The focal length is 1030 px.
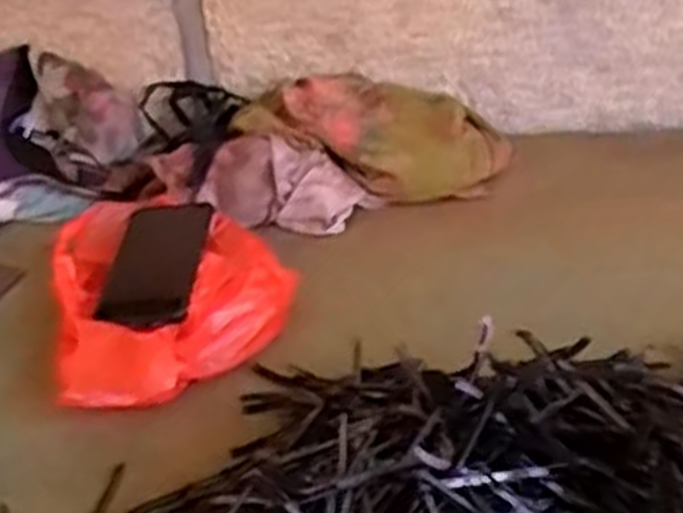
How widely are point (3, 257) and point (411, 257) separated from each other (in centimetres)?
39.8

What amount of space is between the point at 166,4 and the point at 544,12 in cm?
40.9

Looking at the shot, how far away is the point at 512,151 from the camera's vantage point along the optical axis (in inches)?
41.35

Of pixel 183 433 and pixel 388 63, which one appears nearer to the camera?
pixel 183 433

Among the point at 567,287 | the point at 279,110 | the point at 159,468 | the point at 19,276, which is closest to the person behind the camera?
the point at 159,468

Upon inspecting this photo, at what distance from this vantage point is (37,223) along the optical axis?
3.458 feet

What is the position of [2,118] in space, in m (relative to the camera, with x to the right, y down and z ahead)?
(-0.384, -0.156, 1.183)

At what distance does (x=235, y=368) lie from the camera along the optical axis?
819 mm

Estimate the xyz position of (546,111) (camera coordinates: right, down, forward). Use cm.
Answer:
(22.6, -15.9, 112.8)

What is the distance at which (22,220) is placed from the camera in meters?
1.074

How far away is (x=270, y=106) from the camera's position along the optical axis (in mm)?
1095

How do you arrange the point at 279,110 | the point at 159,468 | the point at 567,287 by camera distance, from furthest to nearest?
the point at 279,110 → the point at 567,287 → the point at 159,468

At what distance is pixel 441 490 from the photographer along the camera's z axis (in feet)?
1.689

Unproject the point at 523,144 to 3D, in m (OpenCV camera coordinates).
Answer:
(0.190, -0.116, 1.068)

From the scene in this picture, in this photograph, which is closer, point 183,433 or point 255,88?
point 183,433

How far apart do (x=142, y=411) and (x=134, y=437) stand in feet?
0.071

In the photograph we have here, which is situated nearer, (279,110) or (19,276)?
(19,276)

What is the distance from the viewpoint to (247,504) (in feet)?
2.053

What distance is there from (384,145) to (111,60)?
359 millimetres

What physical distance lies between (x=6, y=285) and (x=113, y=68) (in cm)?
31.6

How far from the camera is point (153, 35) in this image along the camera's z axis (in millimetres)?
1145

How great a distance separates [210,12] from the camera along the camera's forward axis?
3.708 ft

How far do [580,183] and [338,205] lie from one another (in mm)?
240
